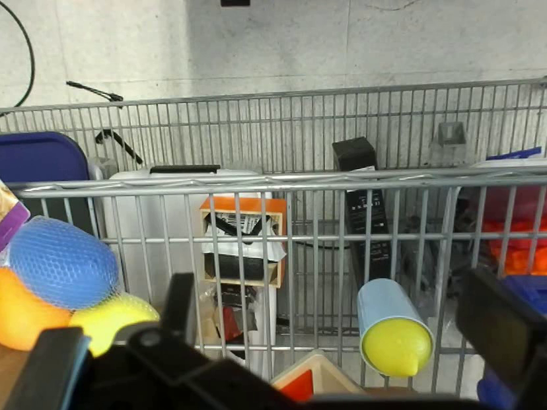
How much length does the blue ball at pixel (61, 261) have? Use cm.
8.1
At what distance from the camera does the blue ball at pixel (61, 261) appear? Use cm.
35.1
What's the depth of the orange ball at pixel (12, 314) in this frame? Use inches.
14.6
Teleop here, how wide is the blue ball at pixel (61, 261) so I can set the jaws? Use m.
0.057
